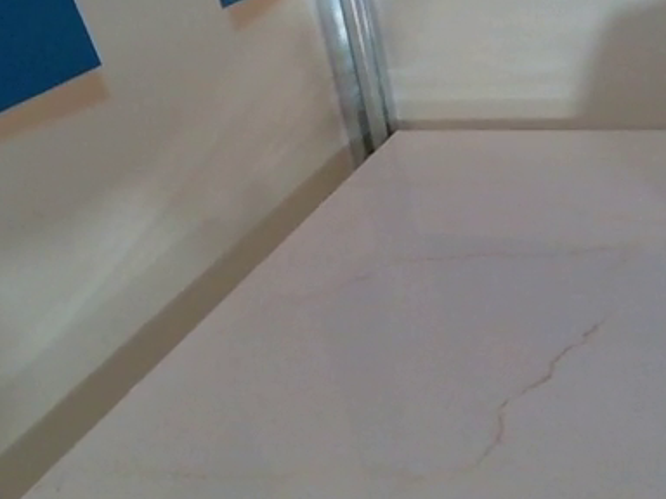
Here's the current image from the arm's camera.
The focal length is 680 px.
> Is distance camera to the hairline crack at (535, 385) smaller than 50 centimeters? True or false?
True
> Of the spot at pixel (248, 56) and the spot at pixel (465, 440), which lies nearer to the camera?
spot at pixel (465, 440)
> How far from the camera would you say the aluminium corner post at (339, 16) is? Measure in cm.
54.7
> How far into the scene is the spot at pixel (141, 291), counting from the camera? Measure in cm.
42.0
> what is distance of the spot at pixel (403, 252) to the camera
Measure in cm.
39.5
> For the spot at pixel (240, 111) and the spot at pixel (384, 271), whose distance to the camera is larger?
spot at pixel (240, 111)
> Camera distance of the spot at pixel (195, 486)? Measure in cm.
27.6
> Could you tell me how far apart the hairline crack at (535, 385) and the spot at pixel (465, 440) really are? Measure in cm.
4.1
